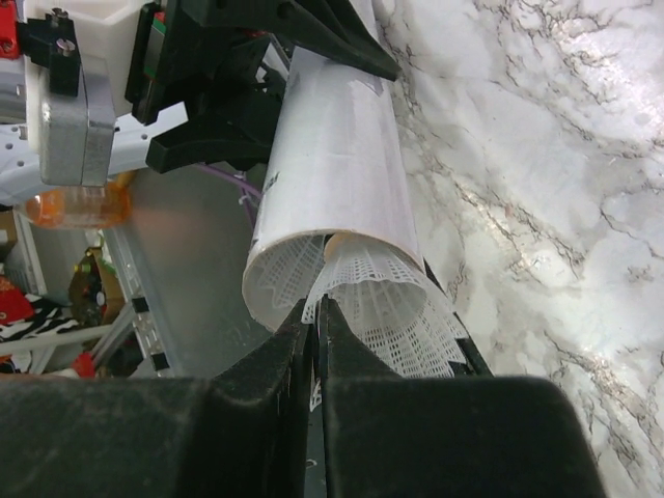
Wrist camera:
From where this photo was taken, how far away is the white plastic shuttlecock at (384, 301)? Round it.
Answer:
approx. 16 cm
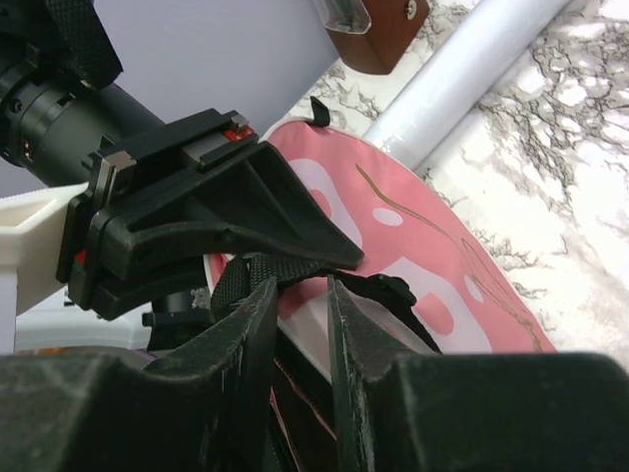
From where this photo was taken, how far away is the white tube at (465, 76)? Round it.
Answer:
approx. 38 cm
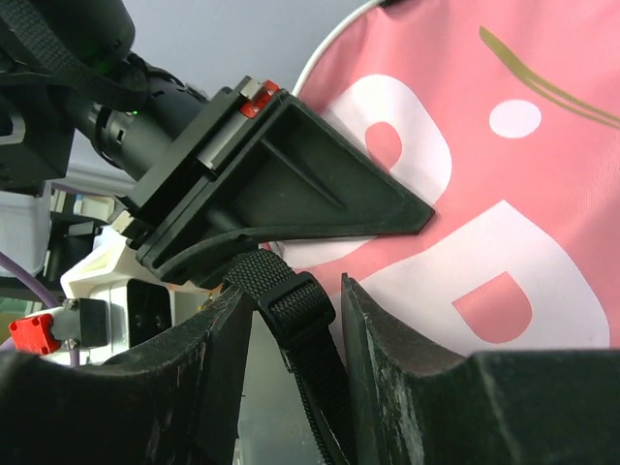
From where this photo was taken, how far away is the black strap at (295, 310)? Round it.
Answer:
approx. 14 cm
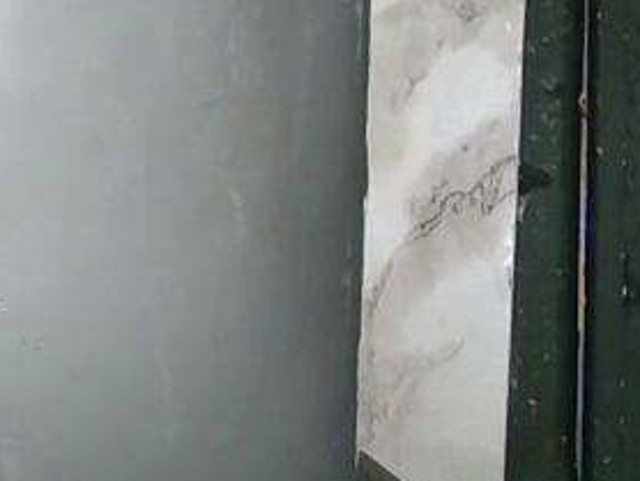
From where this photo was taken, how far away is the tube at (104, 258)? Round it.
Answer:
approx. 8 cm
